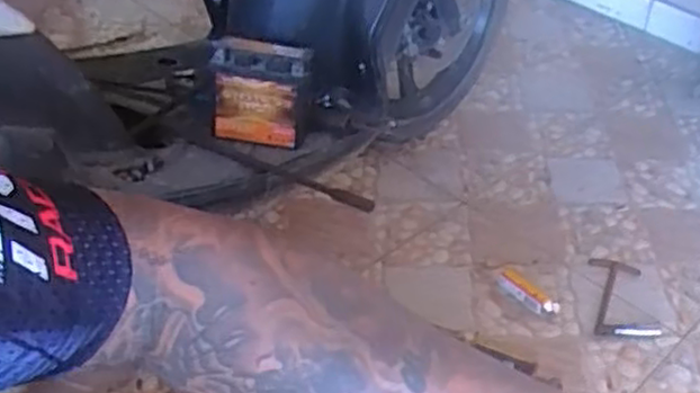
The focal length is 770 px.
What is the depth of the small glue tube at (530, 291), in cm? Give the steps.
Opposite edges: (498, 271), (554, 315)
True size across the view ≈ 10.1 cm
Size in the image = √((554 - 498)² + (315 - 271)²) = 71 px
Distance from the camera = focal length × true size / size in the image = 770 × 10.1 / 71 = 109.5 cm
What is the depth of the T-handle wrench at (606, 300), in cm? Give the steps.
Opposite edges: (620, 260), (620, 339)
True size across the view ≈ 11.4 cm
Size in the image = 339 - 260 = 79 px
Distance from the camera = focal length × true size / size in the image = 770 × 11.4 / 79 = 111.1 cm
